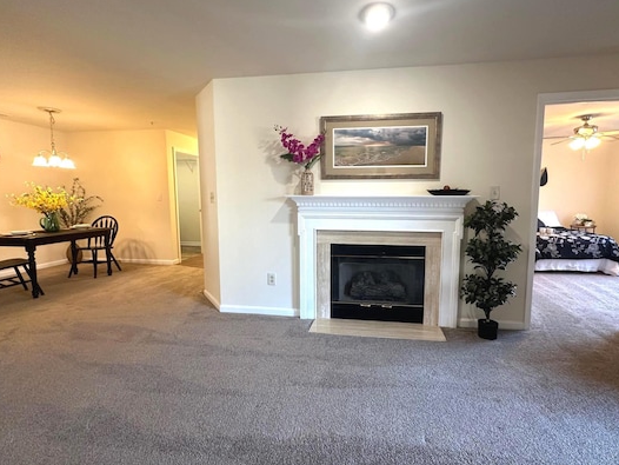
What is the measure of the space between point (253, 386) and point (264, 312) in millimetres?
1225

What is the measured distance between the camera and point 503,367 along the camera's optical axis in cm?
207

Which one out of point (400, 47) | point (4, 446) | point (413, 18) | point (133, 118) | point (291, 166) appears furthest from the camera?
point (133, 118)

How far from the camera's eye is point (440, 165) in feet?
8.76

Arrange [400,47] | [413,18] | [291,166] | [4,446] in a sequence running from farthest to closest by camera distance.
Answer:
[291,166]
[400,47]
[413,18]
[4,446]

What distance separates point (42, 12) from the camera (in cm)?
200

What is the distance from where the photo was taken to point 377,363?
2201 mm

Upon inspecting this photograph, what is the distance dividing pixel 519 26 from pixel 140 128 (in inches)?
213

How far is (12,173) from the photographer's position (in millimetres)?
4968

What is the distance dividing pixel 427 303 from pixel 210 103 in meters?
2.87

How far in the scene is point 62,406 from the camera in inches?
74.3

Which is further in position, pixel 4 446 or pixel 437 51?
pixel 437 51

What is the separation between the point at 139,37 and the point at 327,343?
264 centimetres

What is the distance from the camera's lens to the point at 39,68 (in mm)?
2888

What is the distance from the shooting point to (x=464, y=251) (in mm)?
2676

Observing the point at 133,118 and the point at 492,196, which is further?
the point at 133,118

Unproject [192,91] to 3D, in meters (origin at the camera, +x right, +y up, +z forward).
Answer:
(-1.23, 1.51, 3.40)

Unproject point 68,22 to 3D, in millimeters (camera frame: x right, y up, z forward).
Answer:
(-1536, 1352, 2112)

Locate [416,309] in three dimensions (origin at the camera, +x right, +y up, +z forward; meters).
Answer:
(1.00, -0.71, 2.82)

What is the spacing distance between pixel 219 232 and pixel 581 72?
3.49 metres

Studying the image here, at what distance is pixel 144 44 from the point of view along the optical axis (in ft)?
7.75

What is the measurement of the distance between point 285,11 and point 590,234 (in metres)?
5.56

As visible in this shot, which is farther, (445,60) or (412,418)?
(445,60)
